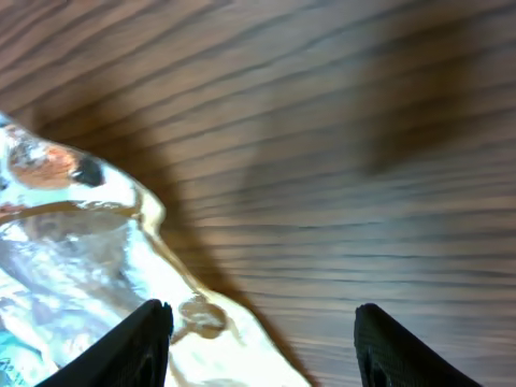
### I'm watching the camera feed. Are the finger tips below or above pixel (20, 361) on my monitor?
The finger tips appear above pixel (20, 361) in the shot.

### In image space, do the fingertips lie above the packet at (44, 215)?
No.

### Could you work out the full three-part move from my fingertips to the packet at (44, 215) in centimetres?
Approximately 8.8 centimeters to the left, 0.7 centimeters up and 4.6 centimeters forward.

